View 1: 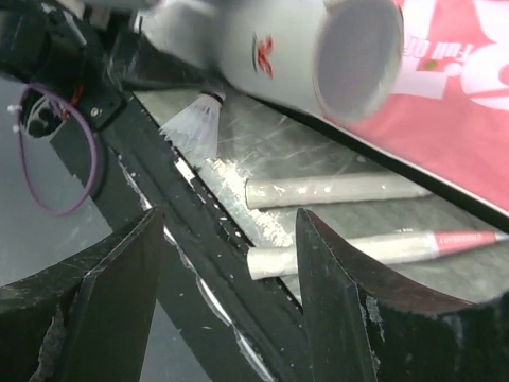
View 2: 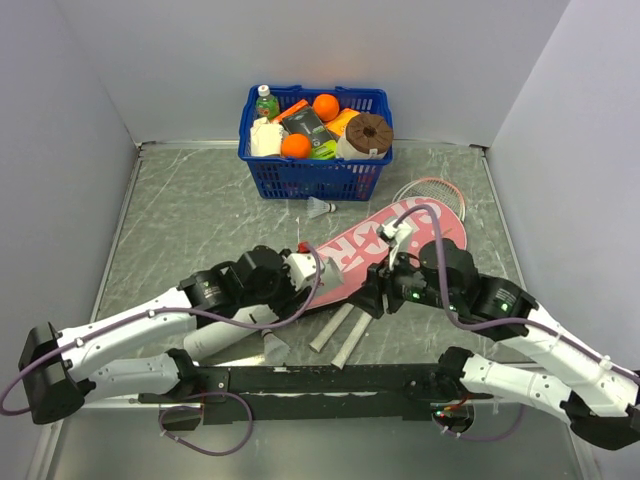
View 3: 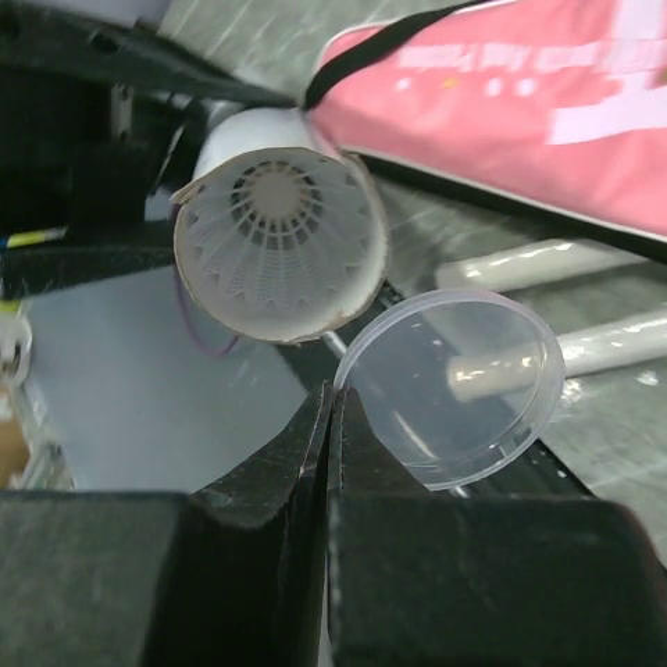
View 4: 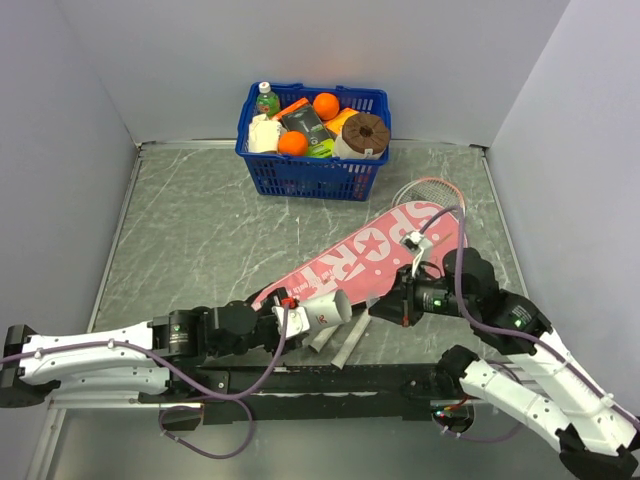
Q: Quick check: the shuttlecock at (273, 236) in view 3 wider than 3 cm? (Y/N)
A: Y.
